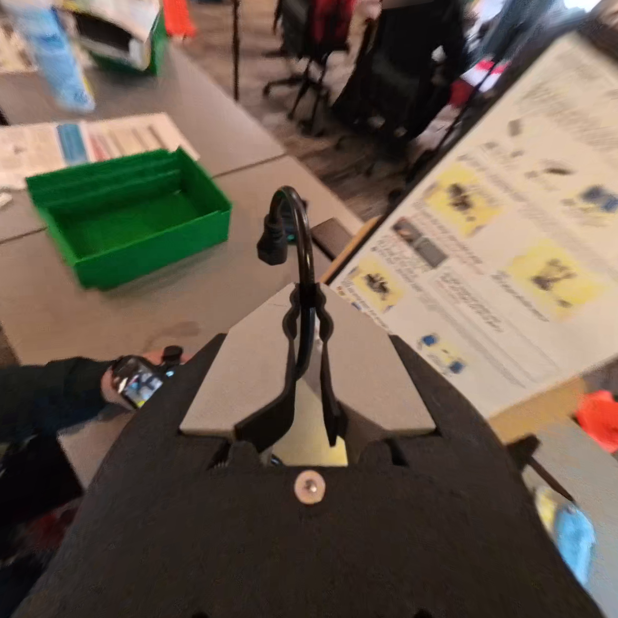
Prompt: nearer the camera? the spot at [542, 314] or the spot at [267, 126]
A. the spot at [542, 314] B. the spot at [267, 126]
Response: A.

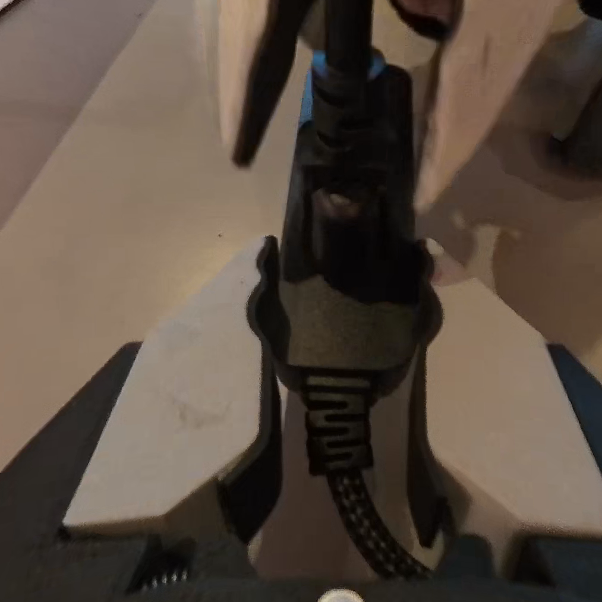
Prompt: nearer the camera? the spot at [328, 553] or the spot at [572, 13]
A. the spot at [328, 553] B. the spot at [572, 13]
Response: A.

